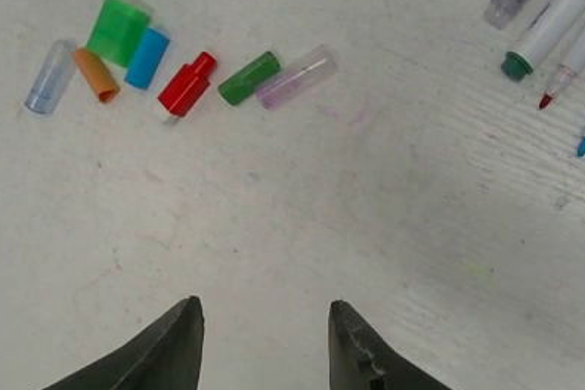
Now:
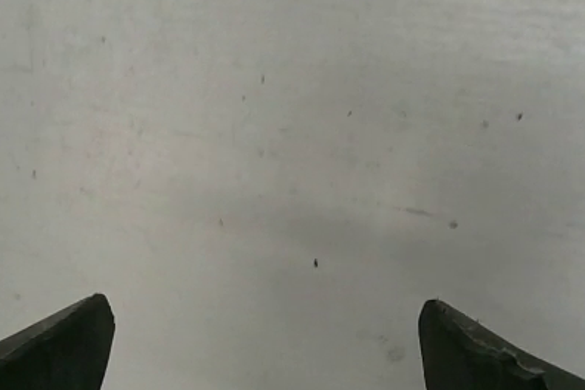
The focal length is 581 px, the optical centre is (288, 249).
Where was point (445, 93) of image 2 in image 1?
out of view
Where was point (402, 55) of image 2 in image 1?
[460, 356]
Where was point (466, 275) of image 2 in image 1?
out of view
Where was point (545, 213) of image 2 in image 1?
out of view
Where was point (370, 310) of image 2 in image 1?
out of view
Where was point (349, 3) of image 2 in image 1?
[433, 307]
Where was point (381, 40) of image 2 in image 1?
[449, 341]
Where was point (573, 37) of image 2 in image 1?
out of view
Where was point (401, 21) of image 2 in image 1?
[466, 334]
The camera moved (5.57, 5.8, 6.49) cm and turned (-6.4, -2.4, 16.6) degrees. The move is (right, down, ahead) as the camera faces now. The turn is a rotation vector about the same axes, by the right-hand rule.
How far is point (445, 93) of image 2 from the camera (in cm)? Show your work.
In image 1: out of view, so can't triangulate
Estimated depth ≈ 18.8 cm
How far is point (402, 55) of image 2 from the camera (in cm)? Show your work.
In image 1: (460, 356)
Lens distortion: small
Without the rotation = (460, 356) rotated by (6.4, 2.4, -16.6) degrees = (499, 235)
Parallax in y = 235 − 55 = 180 px
Pixels from centre = 235 − 249 = -14 px
Depth = (focal length × move down − pixels from centre × move ahead) / parallax = (581 × 5.8 − (-14) × 6.49) / 180 = (3369.8 − (-90.86)) / 180 = 3460.66 / 180 = 19.2 cm
